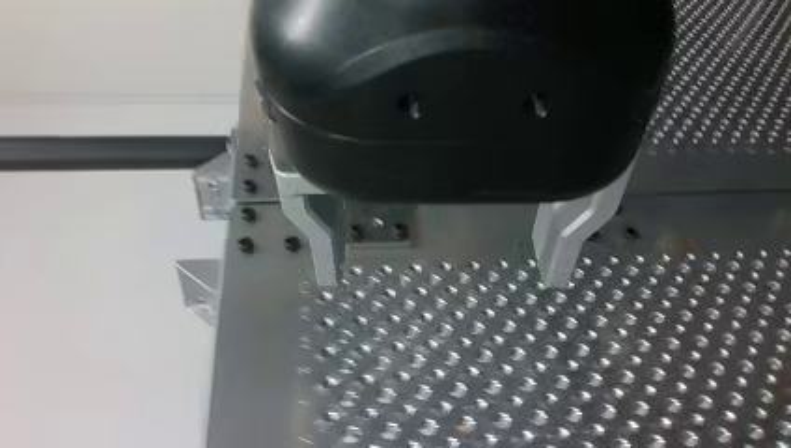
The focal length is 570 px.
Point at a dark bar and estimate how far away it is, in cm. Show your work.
Position in the image: (112, 150)
Endpoints: (113, 137), (113, 168)
Size in the image = 168 - 137 = 31 px
Real size ≈ 2.8 cm
Depth = focal length * real size / size in the image = 570 * 2.8 / 31 = 51.5 cm
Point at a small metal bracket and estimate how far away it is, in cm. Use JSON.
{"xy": [217, 183], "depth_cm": 44.1}
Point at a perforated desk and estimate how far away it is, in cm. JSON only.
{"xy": [560, 372], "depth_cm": 32.7}
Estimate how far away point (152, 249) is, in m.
0.406
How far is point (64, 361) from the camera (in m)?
0.328
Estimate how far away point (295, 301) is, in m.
0.344
